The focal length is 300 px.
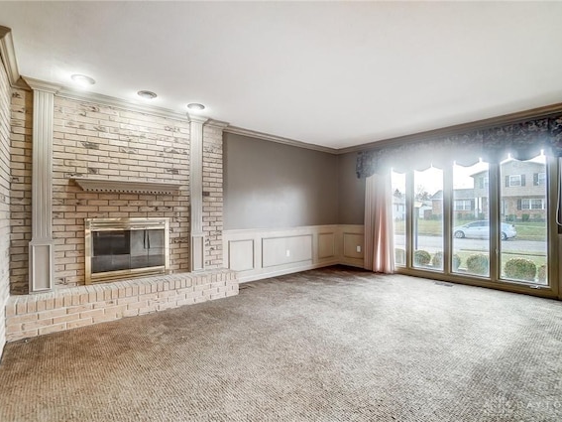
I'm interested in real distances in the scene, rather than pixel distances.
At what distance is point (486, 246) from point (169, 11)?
5037 millimetres

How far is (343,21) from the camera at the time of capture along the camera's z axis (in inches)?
84.0

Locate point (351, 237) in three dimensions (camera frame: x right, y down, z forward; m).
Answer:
(1.47, 0.56, 6.29)

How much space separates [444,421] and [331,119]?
3673 mm

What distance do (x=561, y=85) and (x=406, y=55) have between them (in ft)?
6.72

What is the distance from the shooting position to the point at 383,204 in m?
5.58

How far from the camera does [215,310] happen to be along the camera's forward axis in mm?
3556

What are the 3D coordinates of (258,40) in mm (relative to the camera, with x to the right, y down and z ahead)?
(-179, -1328, 2335)

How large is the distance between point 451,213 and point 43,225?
18.4ft

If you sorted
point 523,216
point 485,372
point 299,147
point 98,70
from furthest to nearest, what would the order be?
1. point 299,147
2. point 523,216
3. point 98,70
4. point 485,372

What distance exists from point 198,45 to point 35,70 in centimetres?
172

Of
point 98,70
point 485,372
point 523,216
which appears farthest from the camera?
point 523,216

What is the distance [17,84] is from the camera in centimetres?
296

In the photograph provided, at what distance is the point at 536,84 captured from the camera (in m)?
3.22

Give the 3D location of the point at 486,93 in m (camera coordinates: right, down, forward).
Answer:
(2.32, -1.32, 3.44)

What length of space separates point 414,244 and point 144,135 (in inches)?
186

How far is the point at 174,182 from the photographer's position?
13.2 ft

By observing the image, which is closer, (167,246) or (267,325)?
(267,325)

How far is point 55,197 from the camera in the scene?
10.4ft

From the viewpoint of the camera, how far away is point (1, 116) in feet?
8.26

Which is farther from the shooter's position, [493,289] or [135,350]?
[493,289]

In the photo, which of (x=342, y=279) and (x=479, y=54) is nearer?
(x=479, y=54)

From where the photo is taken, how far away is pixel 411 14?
2.07 m
